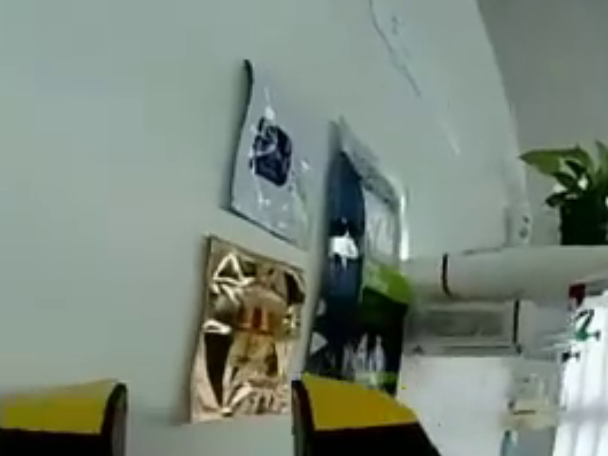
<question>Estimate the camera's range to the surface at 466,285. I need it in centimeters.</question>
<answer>29.2cm.</answer>
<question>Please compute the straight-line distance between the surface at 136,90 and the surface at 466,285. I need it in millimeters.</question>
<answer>233mm.</answer>
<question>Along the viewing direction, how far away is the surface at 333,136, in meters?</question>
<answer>0.247m.</answer>
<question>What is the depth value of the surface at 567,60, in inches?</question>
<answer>92.2in.</answer>
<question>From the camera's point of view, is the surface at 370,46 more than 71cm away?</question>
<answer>Nope.</answer>
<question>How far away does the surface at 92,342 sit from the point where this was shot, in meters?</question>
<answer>0.118m.</answer>
